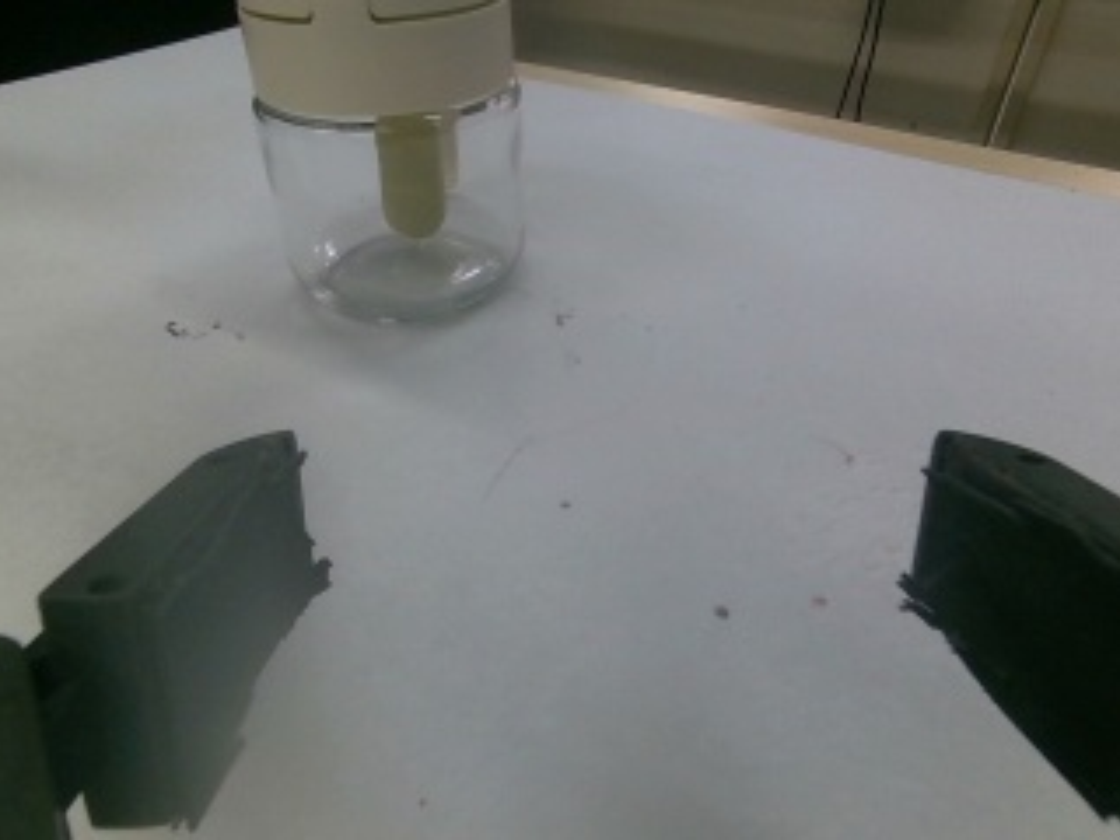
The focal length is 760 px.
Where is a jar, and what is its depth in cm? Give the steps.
Pixel: (390, 187)
Edge pixels: (267, 162), (516, 155)
Size in the image = sqrt((516 - 267)**2 + (162 - 155)**2) = 249 px
True size ~ 7.6 cm
Distance from the camera = focal length * true size / size in the image = 760 * 7.6 / 249 = 23.2 cm
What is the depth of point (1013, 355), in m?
0.236
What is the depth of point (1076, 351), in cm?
23.6
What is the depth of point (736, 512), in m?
0.187
